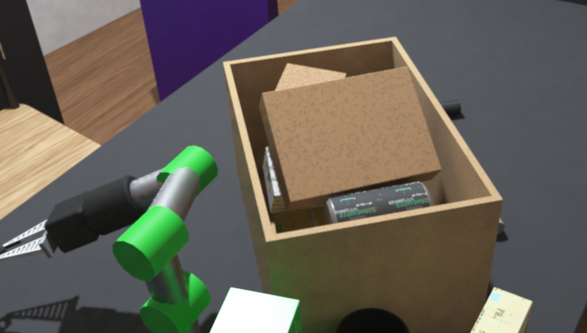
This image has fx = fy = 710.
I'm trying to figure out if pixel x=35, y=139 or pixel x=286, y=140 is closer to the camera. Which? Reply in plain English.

Of pixel x=35, y=139 and pixel x=286, y=140, the lower depth value goes to pixel x=286, y=140.

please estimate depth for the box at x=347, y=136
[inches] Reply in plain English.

Relative to the camera, the box at x=347, y=136 sits at a depth of 34.4 inches.

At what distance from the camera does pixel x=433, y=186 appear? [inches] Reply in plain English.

The estimated depth of pixel x=433, y=186 from the camera is 38.5 inches.

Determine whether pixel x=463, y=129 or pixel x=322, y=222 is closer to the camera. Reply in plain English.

For pixel x=463, y=129 versus pixel x=322, y=222, closer to the camera is pixel x=322, y=222.

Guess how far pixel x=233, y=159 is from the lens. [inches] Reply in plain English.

From the viewpoint of this photo, pixel x=233, y=159 is 47.8 inches away.

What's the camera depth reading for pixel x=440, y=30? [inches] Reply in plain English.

From the viewpoint of this photo, pixel x=440, y=30 is 60.1 inches away.

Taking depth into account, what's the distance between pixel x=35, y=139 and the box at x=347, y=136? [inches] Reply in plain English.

Between pixel x=35, y=139 and the box at x=347, y=136, the distance is 49.7 inches.

